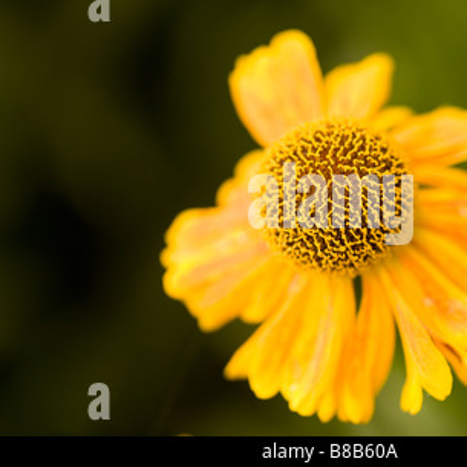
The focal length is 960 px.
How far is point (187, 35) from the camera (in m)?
0.164
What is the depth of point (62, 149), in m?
0.161
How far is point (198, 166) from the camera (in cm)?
16.8
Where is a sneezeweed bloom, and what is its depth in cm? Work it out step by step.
Position in the image: (354, 264)
Opposite edges: (235, 68), (464, 383)
Size in pixels = sqrt((464 - 235)^2 + (383 - 68)^2) = 389 px
Real size ≈ 5.0 cm
Depth = focal length * real size / size in pixels = 960 * 5.0 / 389 = 12.3 cm
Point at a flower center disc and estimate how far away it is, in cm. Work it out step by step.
Position in the image: (339, 221)
Opposite edges: (333, 120), (336, 271)
Size in pixels = sqrt((336 - 333)^2 + (271 - 120)^2) = 151 px
Real size ≈ 1.9 cm
Depth = focal length * real size / size in pixels = 960 * 1.9 / 151 = 12.1 cm
